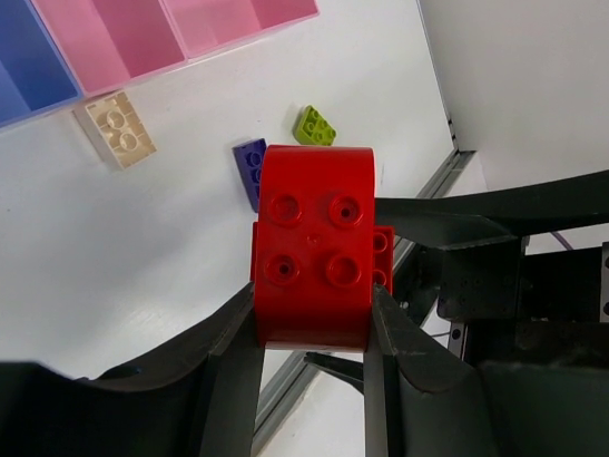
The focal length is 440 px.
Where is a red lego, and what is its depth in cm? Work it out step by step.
Location: (317, 243)
Endpoints: (319, 347), (326, 148)
Apparent size = √((326 - 319)² + (347 - 148)²) = 199 px
True size ≈ 5.8 cm
Depth = focal length · true size / apparent size = 440 · 5.8 / 199 = 12.8 cm
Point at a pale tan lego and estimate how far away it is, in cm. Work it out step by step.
Location: (109, 120)
Endpoints: (93, 142), (138, 117)
Apparent size = √((138 - 93)² + (142 - 117)²) = 51 px
True size ≈ 3.5 cm
Depth = focal length · true size / apparent size = 440 · 3.5 / 51 = 30.2 cm
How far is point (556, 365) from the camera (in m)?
0.188
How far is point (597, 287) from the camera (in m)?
0.196
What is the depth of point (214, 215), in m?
0.383
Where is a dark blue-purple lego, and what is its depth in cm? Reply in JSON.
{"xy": [251, 152], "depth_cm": 40.4}
